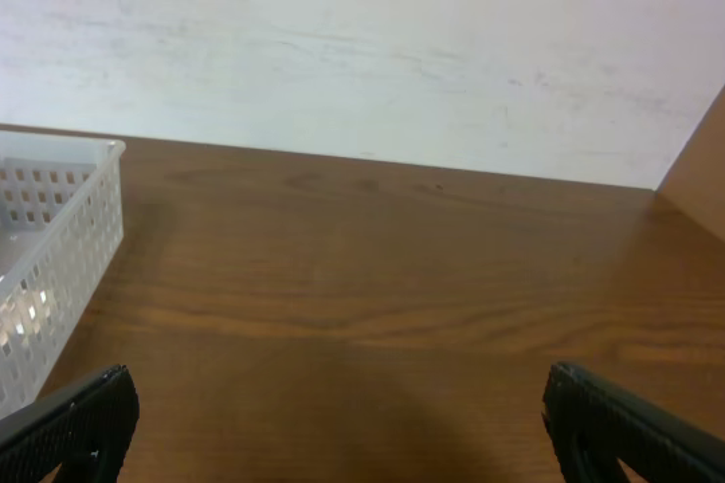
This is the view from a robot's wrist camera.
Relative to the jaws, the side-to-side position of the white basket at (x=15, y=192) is 27.3 centimetres to the left.
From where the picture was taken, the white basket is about 37.1 centimetres away.
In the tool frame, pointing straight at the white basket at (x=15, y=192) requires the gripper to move down.
